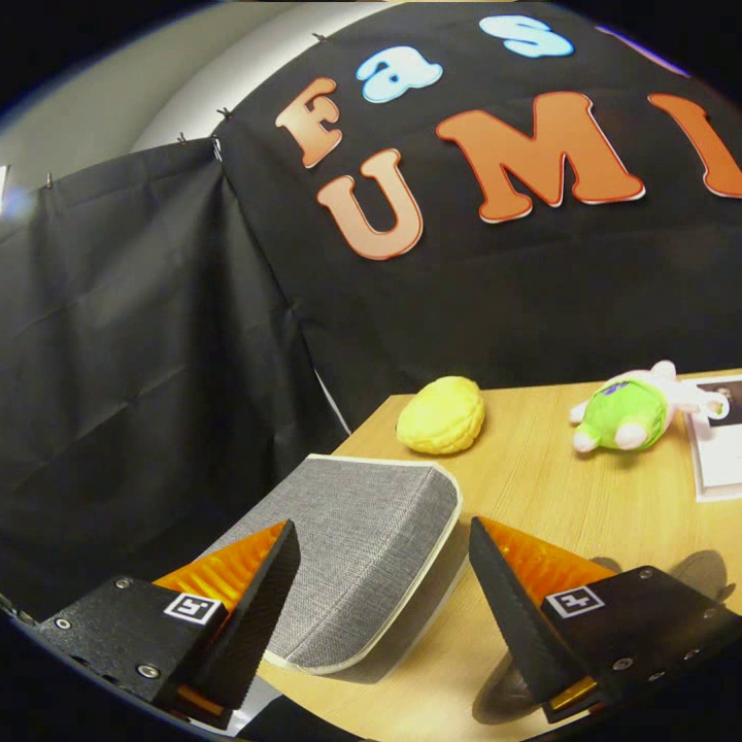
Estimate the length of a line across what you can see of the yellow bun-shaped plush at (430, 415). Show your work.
True size ≈ 14.3 cm
Edges: (401, 415), (483, 415)
Apparent size = 483 - 401 = 82 px
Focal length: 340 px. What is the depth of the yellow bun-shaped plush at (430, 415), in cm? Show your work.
Distance from the camera = focal length * true size / apparent size = 340 * 14.3 / 82 = 59.3 cm
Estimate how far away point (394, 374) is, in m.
1.02
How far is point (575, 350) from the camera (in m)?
0.65
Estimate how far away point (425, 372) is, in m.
0.94
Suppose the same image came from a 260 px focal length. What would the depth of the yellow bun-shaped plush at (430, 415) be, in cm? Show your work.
Distance from the camera = focal length * true size / apparent size = 260 * 14.3 / 82 = 45.3 cm
